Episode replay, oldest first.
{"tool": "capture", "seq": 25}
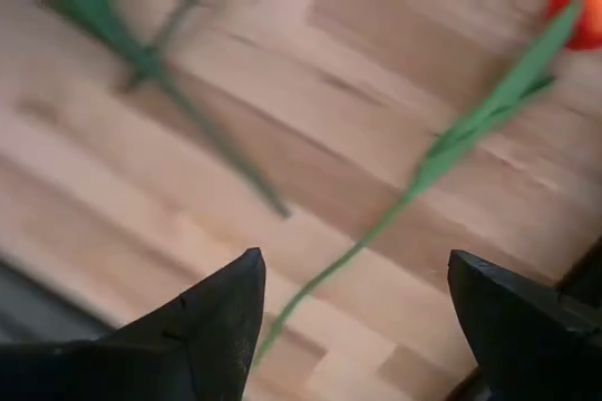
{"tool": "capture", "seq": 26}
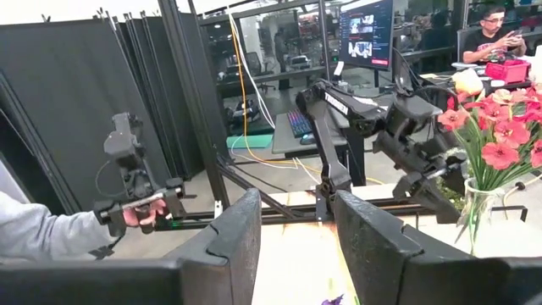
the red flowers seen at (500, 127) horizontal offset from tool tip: 11.2in to the right
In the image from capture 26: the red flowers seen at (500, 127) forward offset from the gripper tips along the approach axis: 9.9in
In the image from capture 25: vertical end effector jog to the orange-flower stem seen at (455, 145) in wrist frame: 0.6in up
